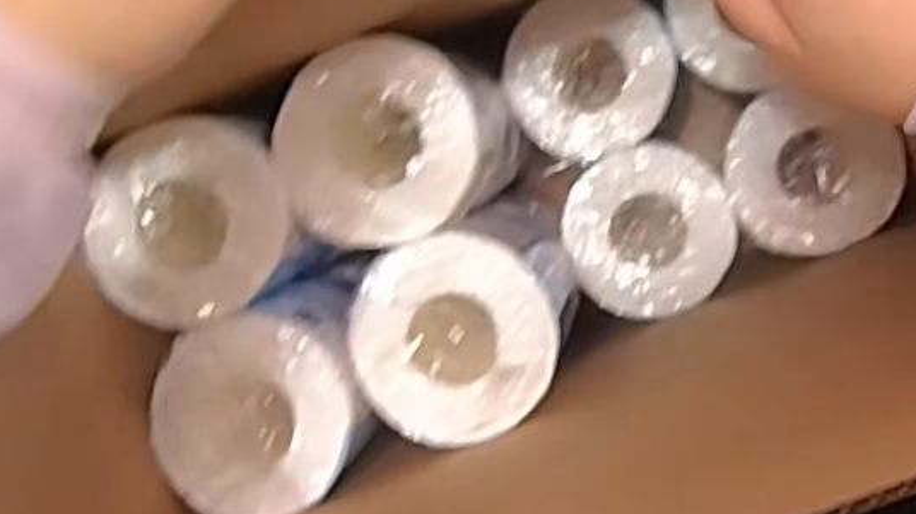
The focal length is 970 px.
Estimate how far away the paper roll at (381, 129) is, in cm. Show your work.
Opposite edges: (271, 142), (522, 142)
True size ≈ 13.0 cm
Size in the image = 522 − 271 = 251 px
Distance = focal length × true size ÷ size in the image = 970 × 13.0 ÷ 251 = 50.2 cm
